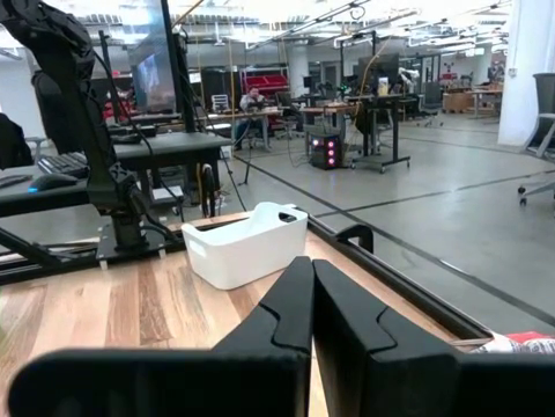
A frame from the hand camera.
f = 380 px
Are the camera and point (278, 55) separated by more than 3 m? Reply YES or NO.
YES
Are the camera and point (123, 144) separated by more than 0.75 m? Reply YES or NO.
YES
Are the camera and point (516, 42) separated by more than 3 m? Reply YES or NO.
YES
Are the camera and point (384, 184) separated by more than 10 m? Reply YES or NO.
NO
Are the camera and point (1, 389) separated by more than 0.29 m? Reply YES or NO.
YES
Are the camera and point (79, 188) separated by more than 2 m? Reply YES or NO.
NO
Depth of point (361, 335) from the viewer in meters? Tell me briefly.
0.06 m.
